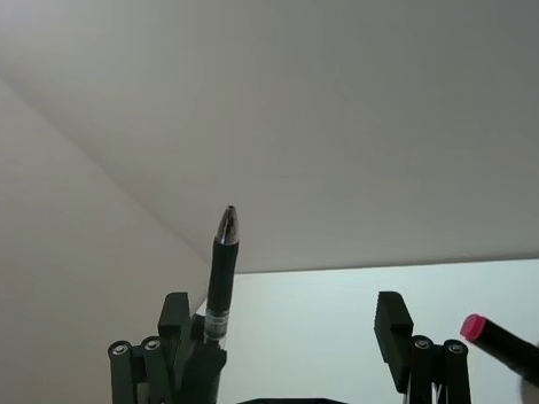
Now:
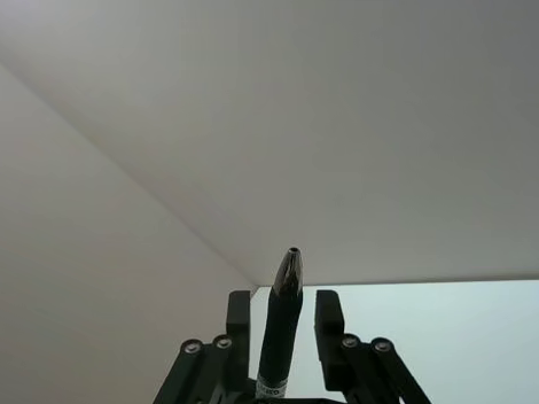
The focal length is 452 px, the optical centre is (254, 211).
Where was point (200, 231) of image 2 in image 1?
[166, 218]
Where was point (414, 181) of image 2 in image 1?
[356, 173]
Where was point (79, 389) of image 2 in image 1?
[46, 368]
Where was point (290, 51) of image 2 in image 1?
[247, 54]
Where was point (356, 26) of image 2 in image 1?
[302, 37]
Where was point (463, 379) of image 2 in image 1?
hidden
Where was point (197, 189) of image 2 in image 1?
[164, 178]
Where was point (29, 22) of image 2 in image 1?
[1, 12]
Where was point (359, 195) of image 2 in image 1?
[310, 185]
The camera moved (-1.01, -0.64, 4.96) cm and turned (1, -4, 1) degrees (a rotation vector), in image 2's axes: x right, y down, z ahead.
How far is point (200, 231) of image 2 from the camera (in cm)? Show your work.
Same point in image 1: (166, 218)
Lens distortion: small
With the camera's turn undone = (166, 218) rotated by (-1, 4, -1) degrees = (199, 227)
Parallax in y = 227 - 231 = -4 px, too small to triangulate
Depth: about 93.3 cm
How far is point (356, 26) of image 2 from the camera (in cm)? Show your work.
Same point in image 1: (302, 37)
Lens distortion: small
With the camera's turn undone = (302, 37) rotated by (-1, 4, -1) degrees = (331, 43)
Parallax in x = 331 - 356 = -25 px
Pixels from centre = 331 - 254 = 77 px
Depth = (focal length * move right - pixels from centre * move ahead) / parallax = (452 * (-1.01) - 77 * 4.96) / (-25) = (-456.52 - 381.92) / (-25) = -838.44 / (-25) = 33.5 cm
